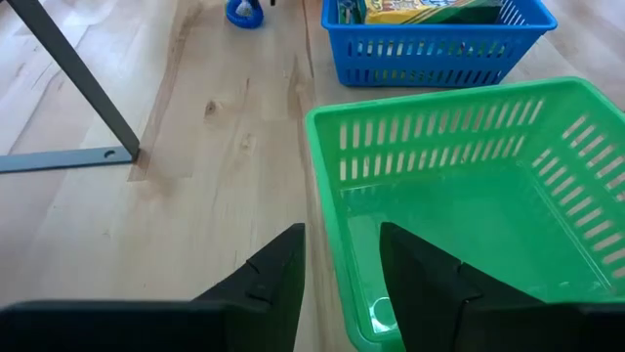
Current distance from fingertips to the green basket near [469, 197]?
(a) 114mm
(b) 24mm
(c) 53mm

a

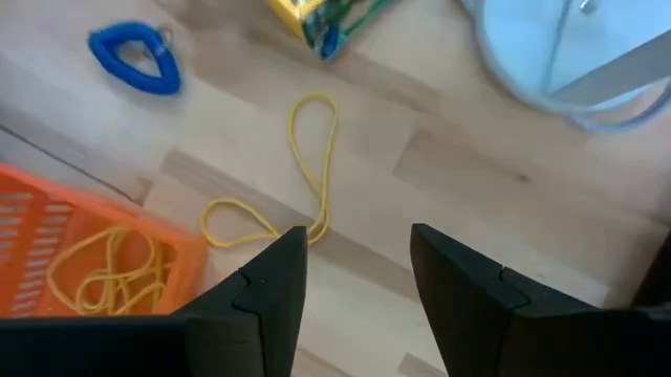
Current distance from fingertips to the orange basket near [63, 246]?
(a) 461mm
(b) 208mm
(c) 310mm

b

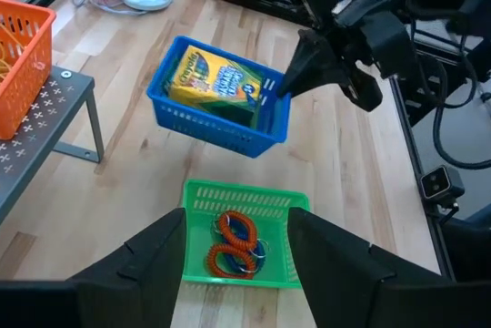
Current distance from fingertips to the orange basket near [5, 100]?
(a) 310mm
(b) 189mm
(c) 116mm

b

